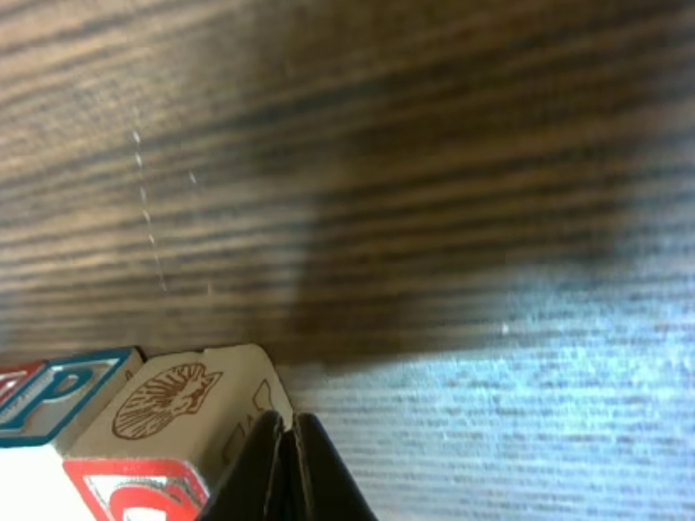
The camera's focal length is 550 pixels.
Measured from the camera, point (570, 298) is 0.088 m away.
Relative to the camera, point (19, 43) sits at a depth of 0.089 m.
The estimated depth of point (442, 85) from the camera is 0.077 m.
Point (362, 332) is at a depth of 0.100 m.
The depth at point (668, 510) is 0.102 m.
